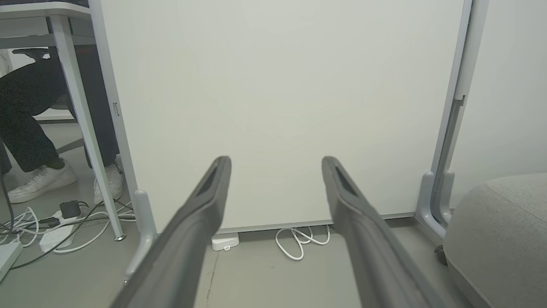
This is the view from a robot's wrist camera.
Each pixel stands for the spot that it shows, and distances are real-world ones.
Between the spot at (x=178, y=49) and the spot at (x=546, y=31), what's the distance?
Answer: about 1.080m
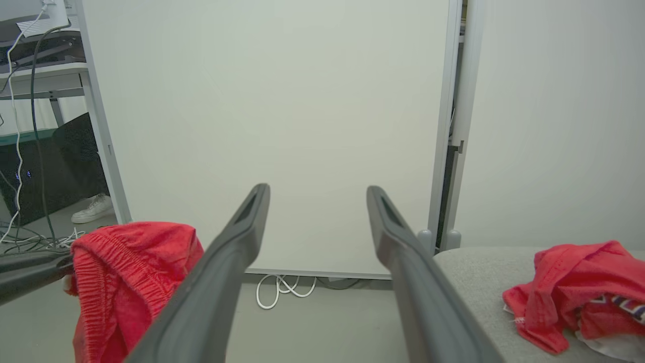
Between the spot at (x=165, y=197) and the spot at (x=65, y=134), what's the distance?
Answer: about 1.043m
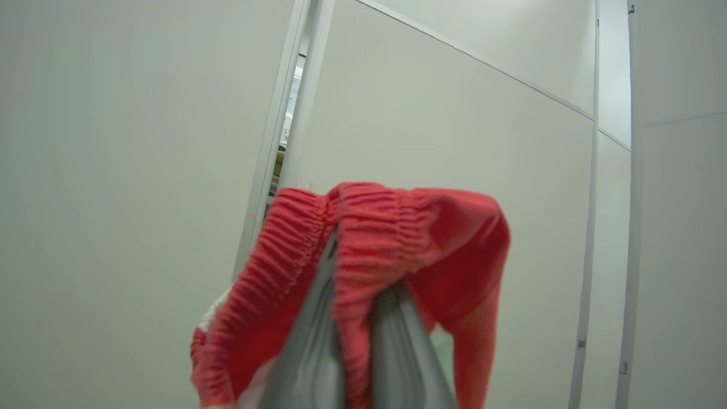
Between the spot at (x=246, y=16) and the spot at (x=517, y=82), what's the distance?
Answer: about 0.723m
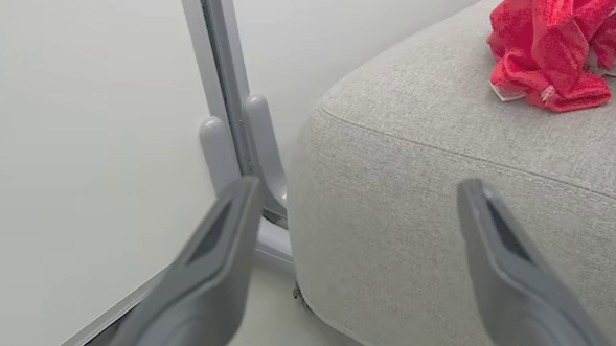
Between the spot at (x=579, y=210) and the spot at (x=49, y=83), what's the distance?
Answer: about 0.490m
